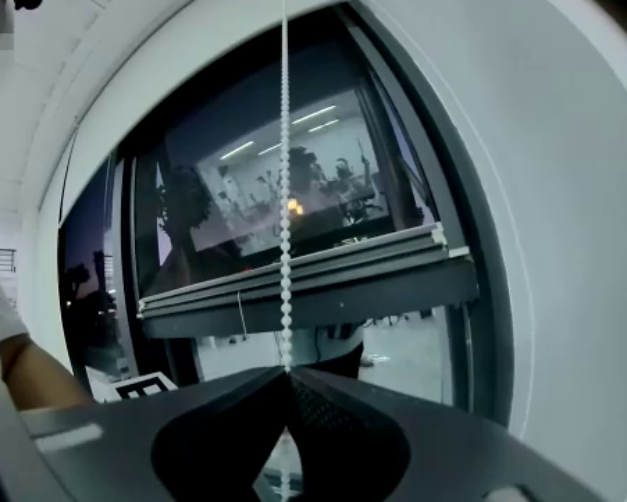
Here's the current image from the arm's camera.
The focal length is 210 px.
Please determine how far apart pixel x=135, y=199 and pixel x=109, y=367 are.
1) 77.3 cm 2) 136.6 cm 3) 241.4 cm 4) 43.7 cm
2
Please determine how far apart pixel x=200, y=141 and pixel x=433, y=251 are.
1) 120.2 cm 2) 233.3 cm 3) 31.9 cm 4) 61.9 cm
4
Please determine how far apart pixel x=374, y=132 and pixel x=196, y=398 are.
1) 23.3 cm 2) 86.6 cm 3) 44.9 cm
3
Next: pixel x=135, y=199 or pixel x=109, y=367, which is closer to the camera?
1) pixel x=135, y=199 2) pixel x=109, y=367
1
